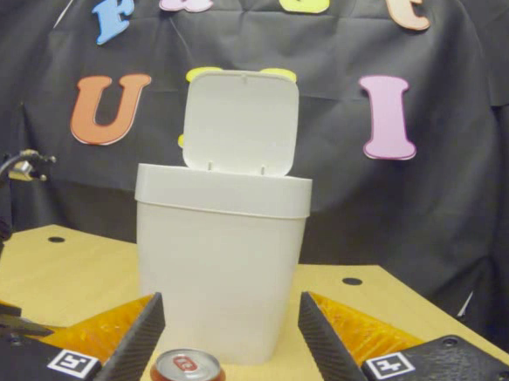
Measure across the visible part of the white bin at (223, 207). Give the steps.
Physical size ≈ 18.2 cm
Opposite edges: (138, 206), (304, 224)
Size in pixels = √((304 − 138)² + (224 − 206)²) = 167 px
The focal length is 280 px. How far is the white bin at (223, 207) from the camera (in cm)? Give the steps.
Distance = focal length × physical size ÷ size in pixels = 280 × 18.2 ÷ 167 = 30.5 cm
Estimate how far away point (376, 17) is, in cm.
75.1
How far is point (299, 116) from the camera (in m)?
0.796
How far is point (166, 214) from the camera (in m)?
0.290
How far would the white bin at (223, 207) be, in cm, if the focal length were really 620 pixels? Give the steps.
Distance = focal length × physical size ÷ size in pixels = 620 × 18.2 ÷ 167 = 67.6 cm
